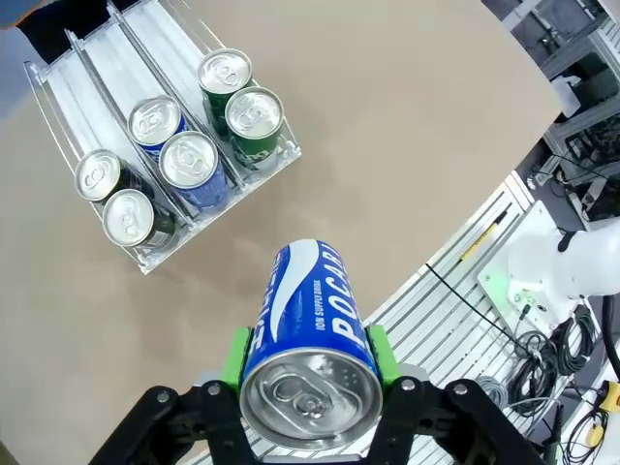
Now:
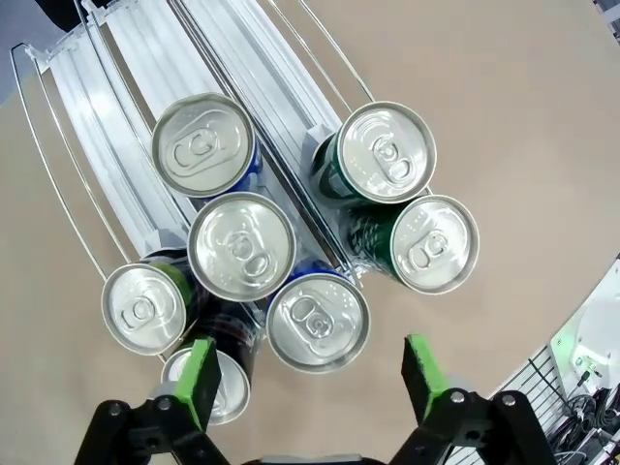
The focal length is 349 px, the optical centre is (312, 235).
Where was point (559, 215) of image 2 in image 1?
[429, 141]
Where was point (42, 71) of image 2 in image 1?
[42, 81]
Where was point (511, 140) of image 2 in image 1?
[372, 90]
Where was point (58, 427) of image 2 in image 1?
[34, 351]
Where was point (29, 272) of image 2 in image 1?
[25, 218]
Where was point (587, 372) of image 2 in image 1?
[528, 305]
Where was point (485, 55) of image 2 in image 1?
[346, 36]
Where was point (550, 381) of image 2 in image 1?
[493, 320]
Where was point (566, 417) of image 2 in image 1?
[523, 360]
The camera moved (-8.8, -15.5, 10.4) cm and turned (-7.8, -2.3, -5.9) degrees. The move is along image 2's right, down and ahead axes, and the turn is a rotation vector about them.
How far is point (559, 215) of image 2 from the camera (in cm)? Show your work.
In image 1: (429, 141)
Lens distortion: too large to triangulate
Depth by eye ≈ 34.0 cm
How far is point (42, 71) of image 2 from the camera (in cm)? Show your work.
In image 1: (42, 81)
Lens distortion: too large to triangulate
Depth by eye ≈ 26.4 cm
